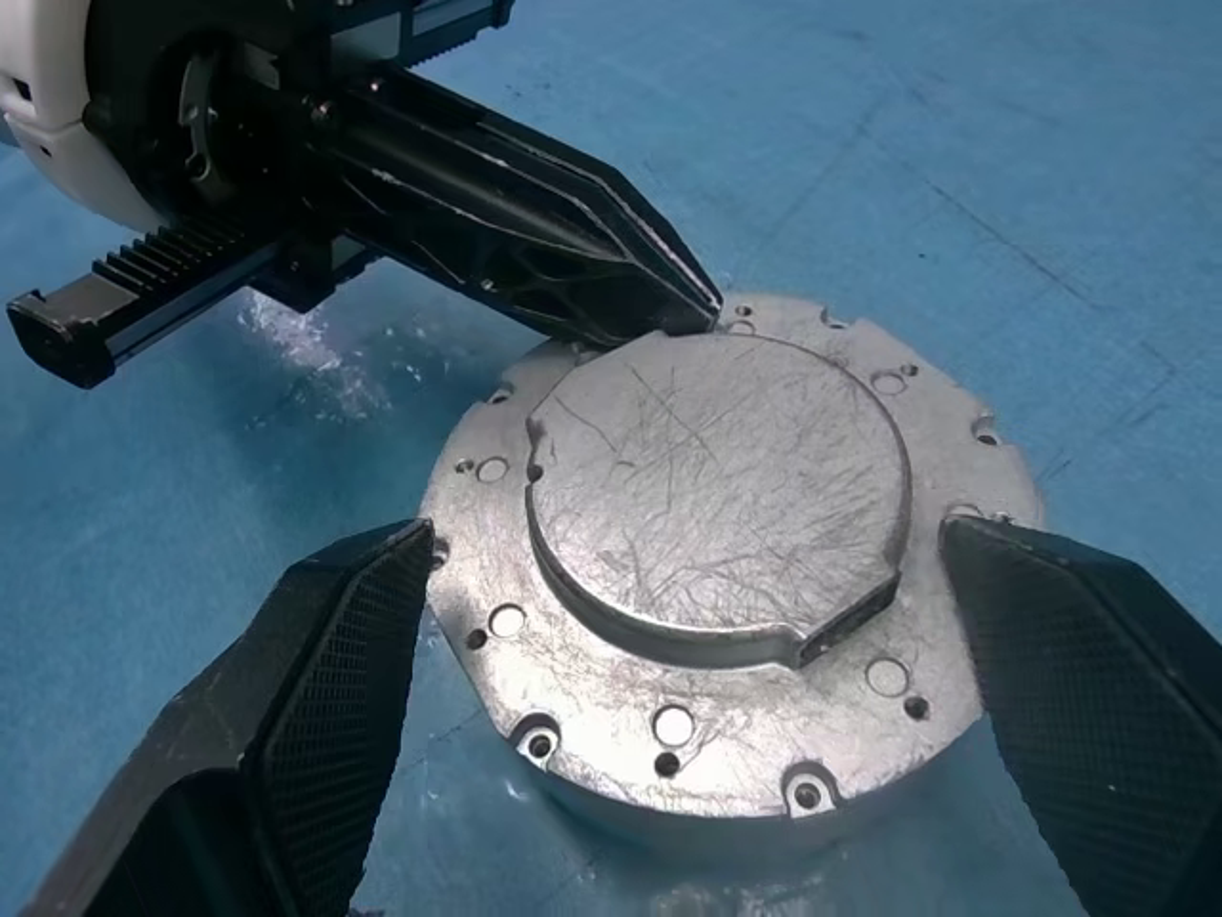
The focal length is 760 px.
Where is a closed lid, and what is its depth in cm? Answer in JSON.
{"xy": [716, 488], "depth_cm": 11.0}
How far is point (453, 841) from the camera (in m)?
0.131
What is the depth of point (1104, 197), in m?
0.200
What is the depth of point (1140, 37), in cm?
23.9
